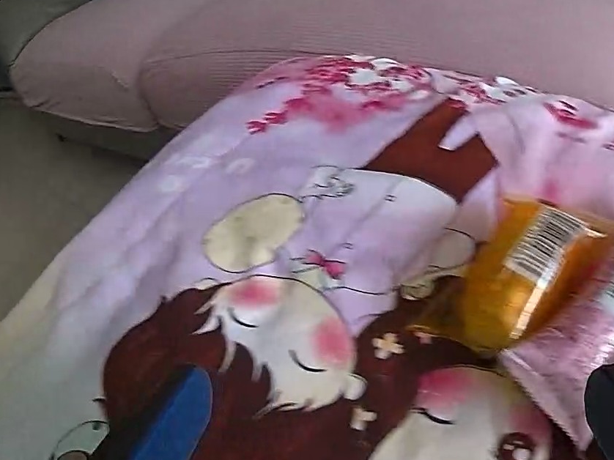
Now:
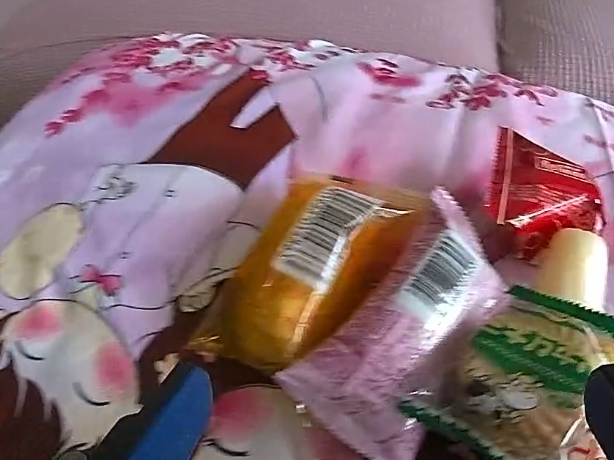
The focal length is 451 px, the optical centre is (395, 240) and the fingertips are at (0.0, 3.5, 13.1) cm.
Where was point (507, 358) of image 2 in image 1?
out of view
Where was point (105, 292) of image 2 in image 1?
[329, 275]
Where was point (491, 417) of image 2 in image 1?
out of view
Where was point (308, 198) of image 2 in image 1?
[529, 214]
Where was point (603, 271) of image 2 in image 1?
out of view
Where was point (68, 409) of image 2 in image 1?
[280, 372]
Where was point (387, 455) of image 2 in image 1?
[575, 429]
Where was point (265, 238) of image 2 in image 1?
[485, 244]
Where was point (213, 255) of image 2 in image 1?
[431, 254]
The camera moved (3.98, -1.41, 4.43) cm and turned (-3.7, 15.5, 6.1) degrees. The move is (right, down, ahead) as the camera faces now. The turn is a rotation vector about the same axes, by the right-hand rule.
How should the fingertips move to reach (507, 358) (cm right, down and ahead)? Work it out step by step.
Match in image 1: out of view, so can't triangulate
Estimated depth ≈ 14.4 cm
Right of the camera ≈ 3.8 cm
Down from the camera ≈ 3.9 cm
From the fingertips = (right, down, depth) - fingertips = (3.8, 3.9, 14.4) - (0.0, 3.5, 13.1) = (3.8, 0.4, 1.3) cm
Would the fingertips close on that exact spot? maybe
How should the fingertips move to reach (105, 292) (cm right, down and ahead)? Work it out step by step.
Match in image 1: (329, 275)
Lens distortion: too large to triangulate
Estimated depth ≈ 18.5 cm
Right of the camera ≈ -14.1 cm
Down from the camera ≈ 2.5 cm
From the fingertips = (right, down, depth) - fingertips = (-14.1, 2.5, 18.5) - (0.0, 3.5, 13.1) = (-14.1, -1.0, 5.4) cm
Would the fingertips close on that exact spot? no
